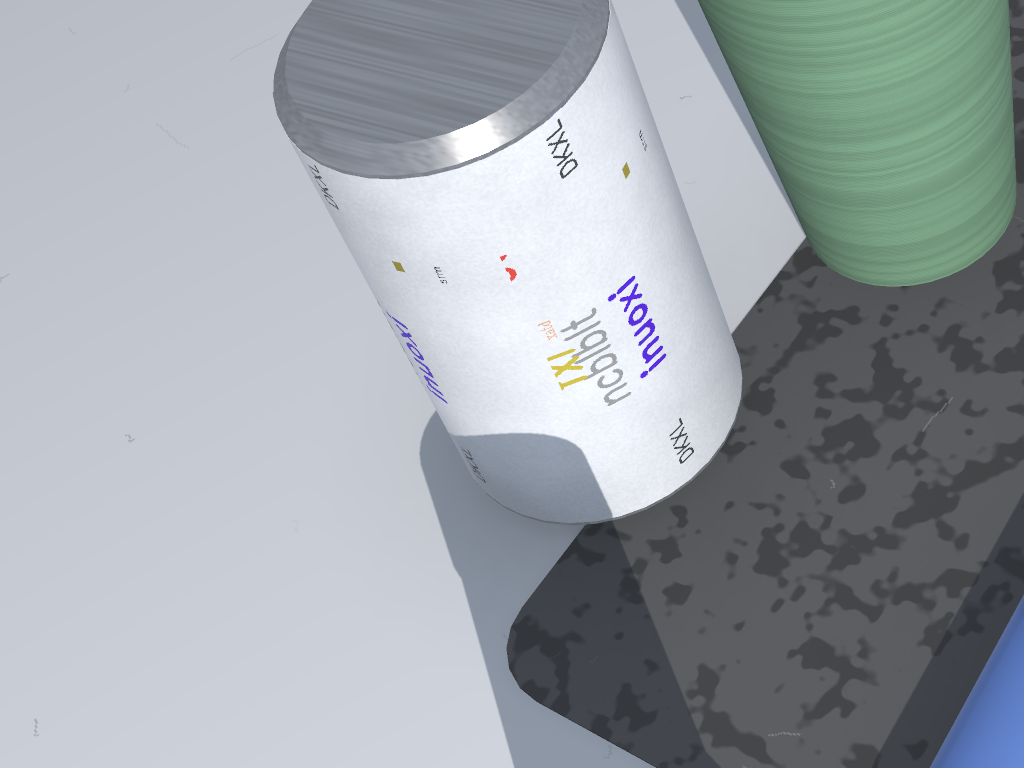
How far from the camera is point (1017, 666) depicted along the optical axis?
404 mm

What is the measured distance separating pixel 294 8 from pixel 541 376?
0.223 m

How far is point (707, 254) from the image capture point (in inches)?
20.57

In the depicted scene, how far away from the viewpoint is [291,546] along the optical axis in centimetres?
50.6

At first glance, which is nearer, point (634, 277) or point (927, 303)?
point (634, 277)

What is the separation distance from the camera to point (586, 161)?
1.332 feet

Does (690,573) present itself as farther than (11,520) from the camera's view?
No

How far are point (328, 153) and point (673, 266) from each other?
7.9cm

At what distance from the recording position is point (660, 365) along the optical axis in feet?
1.479

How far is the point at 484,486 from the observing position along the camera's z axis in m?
0.489

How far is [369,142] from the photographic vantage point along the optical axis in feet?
1.302

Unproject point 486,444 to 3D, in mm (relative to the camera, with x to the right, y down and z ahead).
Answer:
(-5, 13, 465)

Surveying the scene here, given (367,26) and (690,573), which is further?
(690,573)

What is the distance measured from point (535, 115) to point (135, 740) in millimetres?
179

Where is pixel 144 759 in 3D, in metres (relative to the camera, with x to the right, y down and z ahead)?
(-0.080, 0.082, 0.483)

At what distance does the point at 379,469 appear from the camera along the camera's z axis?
0.513 metres

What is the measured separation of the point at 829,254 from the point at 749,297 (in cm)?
2.2
